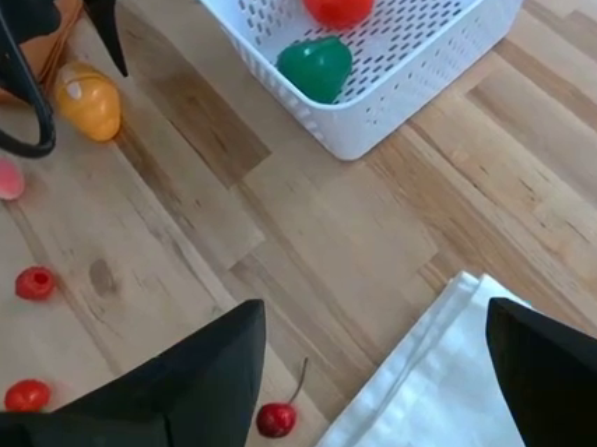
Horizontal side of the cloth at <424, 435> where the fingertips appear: left
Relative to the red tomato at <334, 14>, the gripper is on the right.
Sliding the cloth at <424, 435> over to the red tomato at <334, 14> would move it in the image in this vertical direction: up.
